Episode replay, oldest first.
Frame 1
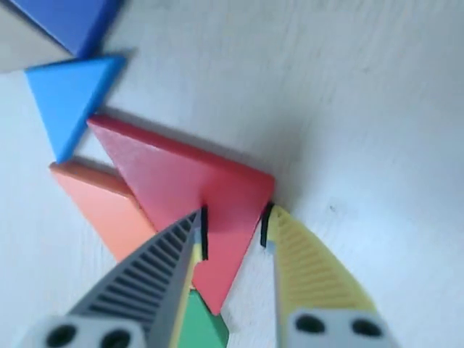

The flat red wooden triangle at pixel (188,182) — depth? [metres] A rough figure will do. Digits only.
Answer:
0.12
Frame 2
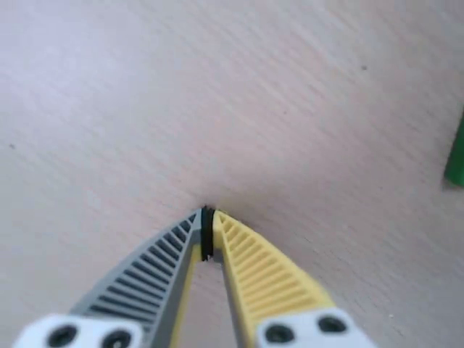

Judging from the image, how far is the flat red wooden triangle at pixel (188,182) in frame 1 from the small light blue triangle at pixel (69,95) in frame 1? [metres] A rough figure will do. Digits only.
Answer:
0.05
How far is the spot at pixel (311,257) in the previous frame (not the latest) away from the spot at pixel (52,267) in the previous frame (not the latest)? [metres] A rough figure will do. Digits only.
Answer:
0.13
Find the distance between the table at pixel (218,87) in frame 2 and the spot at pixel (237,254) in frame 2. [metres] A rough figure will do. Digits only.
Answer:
0.05
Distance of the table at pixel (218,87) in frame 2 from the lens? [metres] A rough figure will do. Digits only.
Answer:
0.10
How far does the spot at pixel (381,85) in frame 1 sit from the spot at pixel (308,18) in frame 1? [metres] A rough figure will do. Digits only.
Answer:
0.03
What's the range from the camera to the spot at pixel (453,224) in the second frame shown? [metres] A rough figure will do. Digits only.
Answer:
0.12
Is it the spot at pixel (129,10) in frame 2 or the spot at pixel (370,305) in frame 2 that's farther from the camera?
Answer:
spot at pixel (370,305) in frame 2
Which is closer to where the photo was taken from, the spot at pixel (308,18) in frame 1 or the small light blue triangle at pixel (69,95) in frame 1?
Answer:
spot at pixel (308,18) in frame 1
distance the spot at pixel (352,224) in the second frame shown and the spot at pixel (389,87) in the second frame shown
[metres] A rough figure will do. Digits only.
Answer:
0.05
